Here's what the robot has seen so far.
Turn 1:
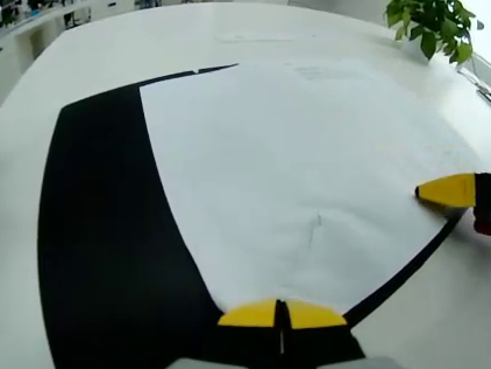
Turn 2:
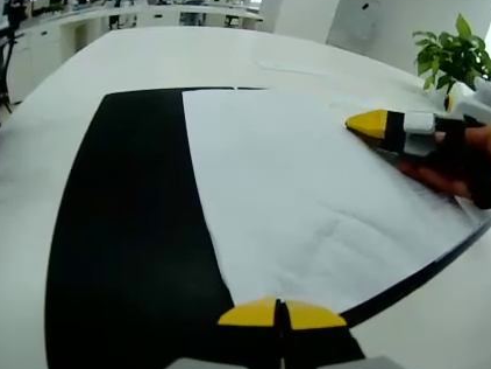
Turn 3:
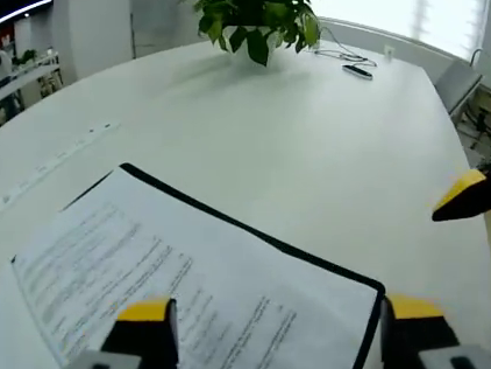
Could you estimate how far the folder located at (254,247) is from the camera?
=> I'd say 18.7 centimetres.
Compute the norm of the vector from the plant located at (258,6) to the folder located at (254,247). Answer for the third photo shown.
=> ~60.8 centimetres
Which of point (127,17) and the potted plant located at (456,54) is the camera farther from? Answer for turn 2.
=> That would be point (127,17).
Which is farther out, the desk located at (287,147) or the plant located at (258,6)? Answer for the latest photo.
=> The plant is farther.
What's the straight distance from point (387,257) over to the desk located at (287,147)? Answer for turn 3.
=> Best guess: 18.9 centimetres.
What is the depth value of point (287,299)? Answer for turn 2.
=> I'd say 12.1 centimetres.
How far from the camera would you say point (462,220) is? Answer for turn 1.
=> Maybe 16.5 centimetres.
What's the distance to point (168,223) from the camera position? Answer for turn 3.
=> It's 20.8 centimetres away.
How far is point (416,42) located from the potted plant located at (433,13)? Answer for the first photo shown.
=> It's about 13.8 centimetres.
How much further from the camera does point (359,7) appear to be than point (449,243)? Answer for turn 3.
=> 137.3 centimetres behind.
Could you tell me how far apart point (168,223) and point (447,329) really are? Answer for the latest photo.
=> 20.8 centimetres
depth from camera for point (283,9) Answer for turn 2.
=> Depth: 220.4 centimetres.
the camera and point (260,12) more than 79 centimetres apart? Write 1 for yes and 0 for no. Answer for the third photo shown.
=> 0
